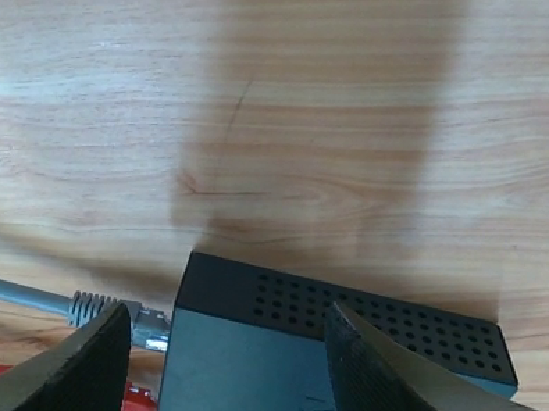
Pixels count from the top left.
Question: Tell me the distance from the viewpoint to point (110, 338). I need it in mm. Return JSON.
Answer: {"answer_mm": 117}

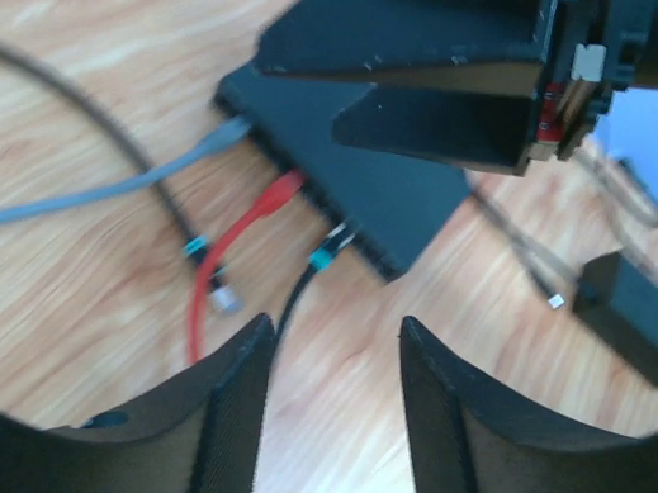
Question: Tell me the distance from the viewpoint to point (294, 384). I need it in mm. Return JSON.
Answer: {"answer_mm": 268}

